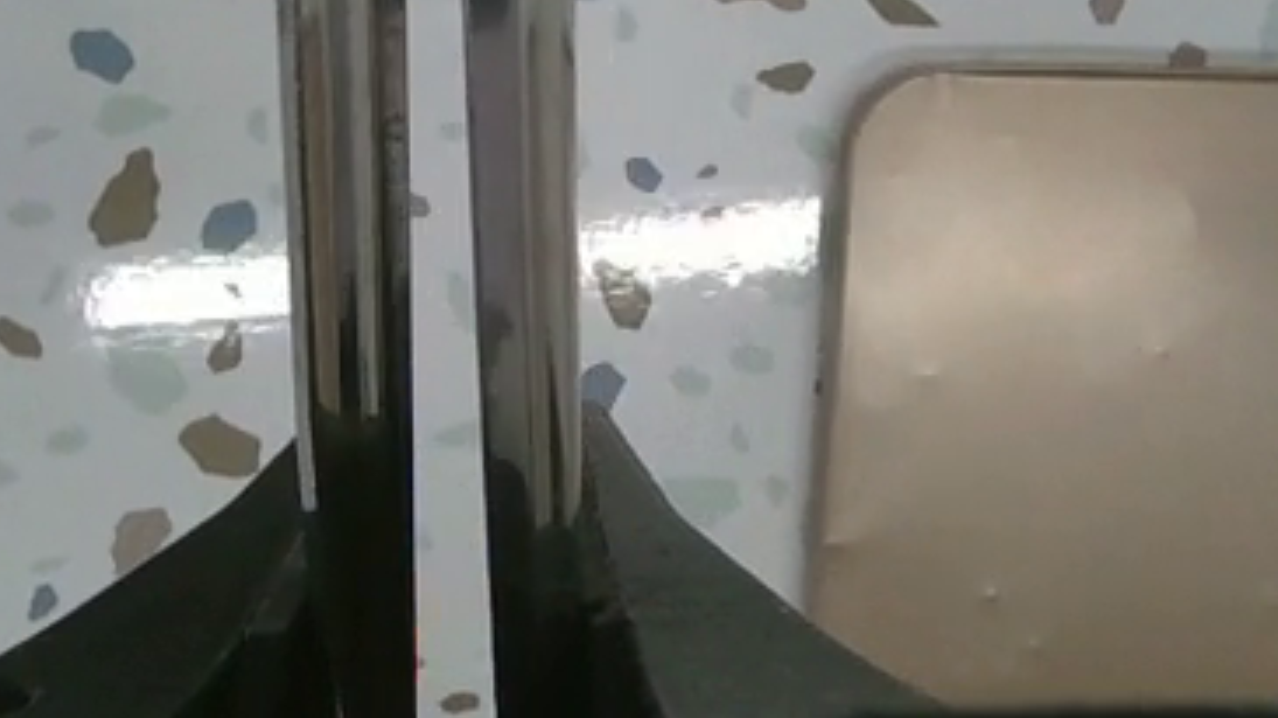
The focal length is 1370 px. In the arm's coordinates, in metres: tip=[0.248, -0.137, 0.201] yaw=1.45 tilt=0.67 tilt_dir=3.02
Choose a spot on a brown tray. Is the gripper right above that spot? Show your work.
Brown tray: at (1199, 373)
Where the gripper would land: (505, 157)
Gap right in the image: about 0.176 m
Gap up in the image: about -0.055 m
Image right, in the arm's axes = (cos(yaw), sin(yaw)) = (cos(1.45), sin(1.45)) = (0.121, 0.993)
Image up, in the arm's axes = (-sin(yaw), cos(yaw)) = (-0.993, 0.121)
Move = gap right * image right + gap up * image up = 0.176 * (0.121, 0.993) + (-0.055) * (-0.993, 0.121) = (0.076, 0.168) m
New position = tip + move = (0.248, -0.137) + (0.076, 0.168) = (0.324, 0.031) m
Length of the move = sqrt(0.076^2 + 0.168^2) = 0.184 m
Lined up (within 0.02 m)? 0.184 >= 0.02, so no
